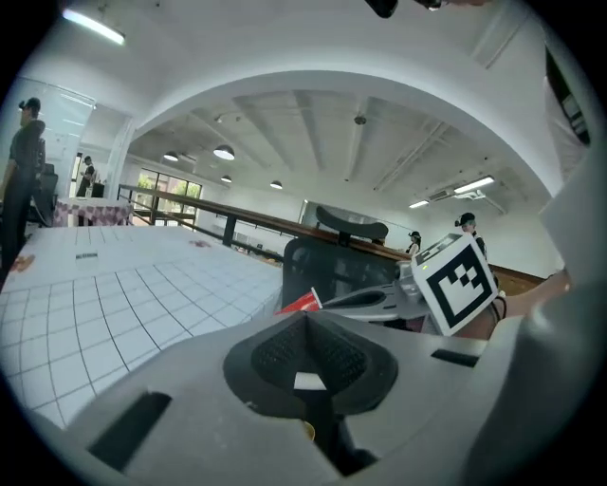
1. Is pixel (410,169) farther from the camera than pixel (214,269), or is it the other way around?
pixel (410,169)
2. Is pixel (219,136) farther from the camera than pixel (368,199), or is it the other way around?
pixel (368,199)
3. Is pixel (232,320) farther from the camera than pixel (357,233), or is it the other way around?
pixel (357,233)
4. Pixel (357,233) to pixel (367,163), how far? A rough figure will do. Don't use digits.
five hundred nine centimetres
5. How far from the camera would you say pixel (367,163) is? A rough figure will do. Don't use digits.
four hundred forty-five centimetres
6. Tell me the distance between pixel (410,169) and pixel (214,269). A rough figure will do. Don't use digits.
five hundred forty-nine centimetres
